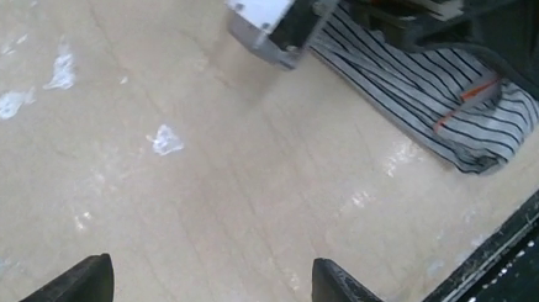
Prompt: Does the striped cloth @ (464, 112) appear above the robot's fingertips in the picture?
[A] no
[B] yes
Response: [B]

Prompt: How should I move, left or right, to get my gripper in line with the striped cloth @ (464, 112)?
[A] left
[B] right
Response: [B]

